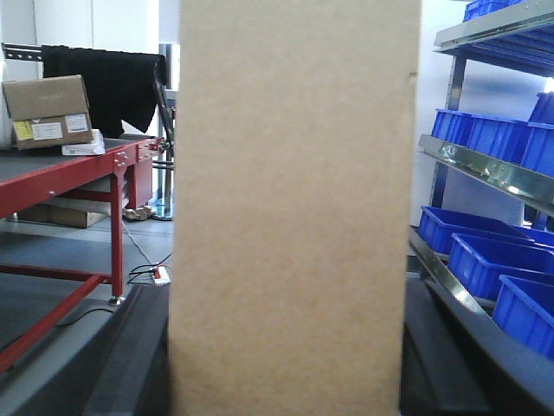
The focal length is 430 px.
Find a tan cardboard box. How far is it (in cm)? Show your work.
Pixel: (290, 217)
Endpoints: (176, 203), (408, 212)
Apparent span = √((408 − 176)² + (212 − 203)²) = 232 px
True span ≈ 4.4 cm
Depth = focal length × true span / apparent span = 430 × 4.4 / 232 = 8.2 cm
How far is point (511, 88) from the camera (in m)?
2.24
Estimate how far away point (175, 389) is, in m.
0.08
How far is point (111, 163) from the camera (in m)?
1.93
